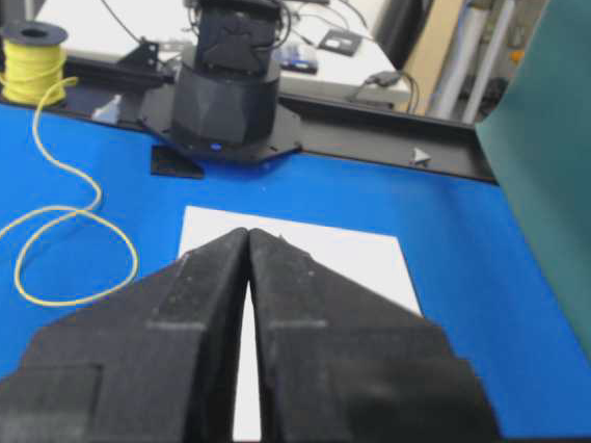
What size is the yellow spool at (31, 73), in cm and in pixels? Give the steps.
Real size ≈ 10.5 cm
Edges: (31, 104), (32, 21)
Size in the image = √((32 - 31)² + (104 - 21)²) = 83 px
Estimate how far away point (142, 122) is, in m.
0.762
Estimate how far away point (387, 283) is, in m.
0.626
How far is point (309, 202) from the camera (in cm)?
72.8
